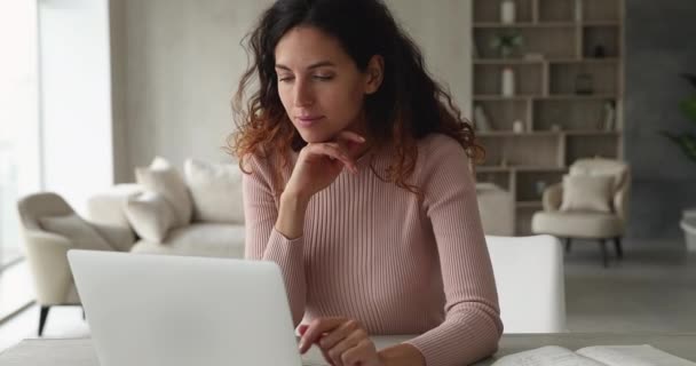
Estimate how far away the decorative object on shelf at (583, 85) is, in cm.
846.1
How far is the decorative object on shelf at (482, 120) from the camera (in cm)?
846.9
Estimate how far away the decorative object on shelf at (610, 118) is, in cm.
844.5
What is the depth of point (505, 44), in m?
8.336
